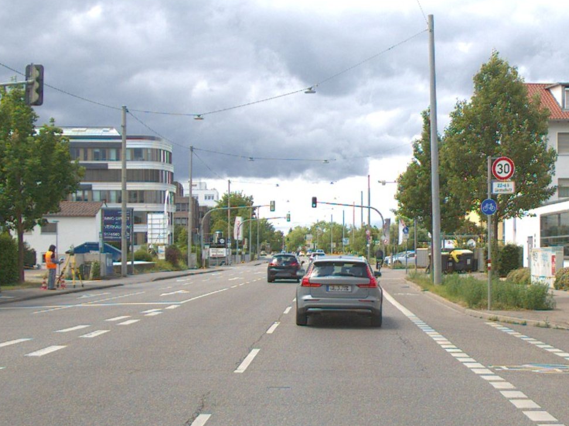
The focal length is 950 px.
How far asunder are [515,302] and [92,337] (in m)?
13.5

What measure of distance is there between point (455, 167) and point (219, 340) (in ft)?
45.8

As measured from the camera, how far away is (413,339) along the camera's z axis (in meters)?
16.7

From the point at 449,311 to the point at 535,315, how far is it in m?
3.44

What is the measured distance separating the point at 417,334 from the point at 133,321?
20.7ft

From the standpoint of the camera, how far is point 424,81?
4043cm

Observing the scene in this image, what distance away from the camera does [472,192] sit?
28.4 meters

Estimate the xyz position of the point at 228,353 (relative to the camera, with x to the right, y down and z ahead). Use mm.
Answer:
(-820, 1993, 14076)

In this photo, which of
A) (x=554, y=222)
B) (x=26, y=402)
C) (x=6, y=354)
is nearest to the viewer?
(x=26, y=402)

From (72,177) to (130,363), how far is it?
112ft

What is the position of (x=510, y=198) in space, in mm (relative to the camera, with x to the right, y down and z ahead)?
(6812, -415, 28222)

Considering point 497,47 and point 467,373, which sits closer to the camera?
point 467,373

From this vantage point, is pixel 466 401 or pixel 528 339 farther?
pixel 528 339

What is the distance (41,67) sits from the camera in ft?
81.2

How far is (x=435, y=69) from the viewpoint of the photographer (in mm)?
40034

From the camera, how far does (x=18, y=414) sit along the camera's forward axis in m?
8.87

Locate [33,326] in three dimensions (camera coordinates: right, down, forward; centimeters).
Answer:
(-499, 218, 1930)

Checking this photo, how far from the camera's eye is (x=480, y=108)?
92.6 feet

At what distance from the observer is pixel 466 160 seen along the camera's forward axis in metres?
28.9

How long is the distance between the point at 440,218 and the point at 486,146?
1979 cm

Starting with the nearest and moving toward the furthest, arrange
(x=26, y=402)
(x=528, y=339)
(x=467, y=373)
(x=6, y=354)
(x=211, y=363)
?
(x=26, y=402)
(x=467, y=373)
(x=211, y=363)
(x=6, y=354)
(x=528, y=339)

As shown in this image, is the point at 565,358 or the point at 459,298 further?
the point at 459,298

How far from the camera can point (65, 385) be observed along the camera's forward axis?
10754mm
